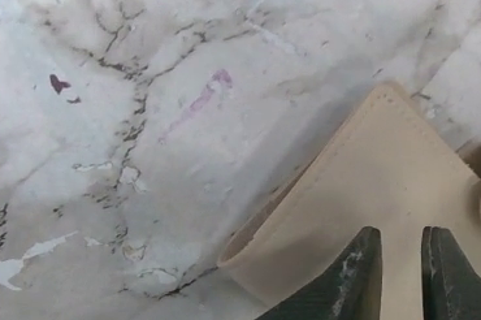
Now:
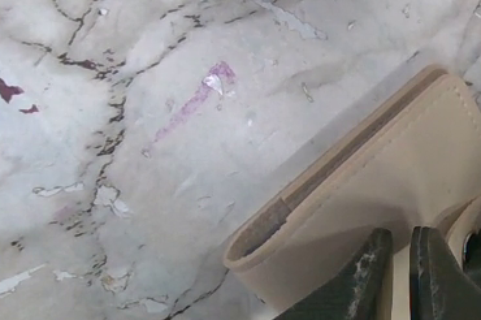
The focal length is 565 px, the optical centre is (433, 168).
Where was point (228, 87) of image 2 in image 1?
[227, 90]
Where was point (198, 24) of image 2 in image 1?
[203, 39]
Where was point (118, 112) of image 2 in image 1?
[141, 106]
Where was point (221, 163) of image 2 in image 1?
[222, 153]
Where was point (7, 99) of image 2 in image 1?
[58, 91]
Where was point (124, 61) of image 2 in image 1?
[146, 66]
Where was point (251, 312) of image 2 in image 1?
[248, 291]
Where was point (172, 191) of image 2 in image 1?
[182, 175]
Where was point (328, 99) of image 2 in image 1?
[308, 104]
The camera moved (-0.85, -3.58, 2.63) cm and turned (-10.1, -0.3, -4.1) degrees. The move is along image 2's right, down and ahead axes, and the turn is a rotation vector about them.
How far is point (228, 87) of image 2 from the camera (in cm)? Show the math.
Match in image 1: (227, 90)
Lens distortion: small
Corrected for the turn = (227, 90) rotated by (10.1, 0.3, 4.1) degrees = (231, -30)
Shift in y = -30 - 87 = -117 px
Pixels from centre = -30 - 168 = -198 px
Depth = (focal length * move down - pixels from centre * move ahead) / shift = (565 * (-3.58) - (-198) * 2.63) / (-117) = (-2022.7 - (-520.74)) / (-117) = -1501.96 / (-117) = 12.8 cm
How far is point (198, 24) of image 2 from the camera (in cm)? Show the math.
Match in image 1: (203, 39)
Lens distortion: small
Corrected for the turn = (203, 39) rotated by (10.1, 0.3, 4.1) degrees = (207, -88)
Shift in y = -88 - 24 = -112 px
Pixels from centre = -88 - 168 = -256 px
Depth = (focal length * move down - pixels from centre * move ahead) / shift = (565 * (-3.58) - (-256) * 2.63) / (-112) = (-2022.7 - (-673.28)) / (-112) = -1349.42 / (-112) = 12.0 cm
